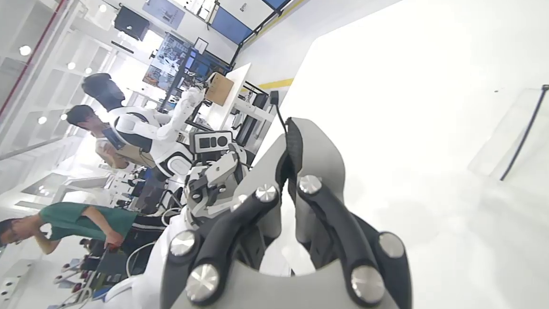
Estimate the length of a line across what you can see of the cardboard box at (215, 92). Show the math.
Physical size ≈ 22.1 cm
Edge pixels: (211, 101), (224, 76)
Size in the image = √((224 - 211)² + (101 - 76)²) = 28 px
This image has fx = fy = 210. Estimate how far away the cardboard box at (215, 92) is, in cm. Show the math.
Depth = focal length × physical size / size in the image = 210 × 22.1 / 28 = 165.8 cm
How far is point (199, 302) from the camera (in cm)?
5.3
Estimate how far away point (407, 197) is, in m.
0.281
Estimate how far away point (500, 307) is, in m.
0.182
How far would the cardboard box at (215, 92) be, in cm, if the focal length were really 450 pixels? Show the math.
Depth = focal length × physical size / size in the image = 450 × 22.1 / 28 = 355.2 cm
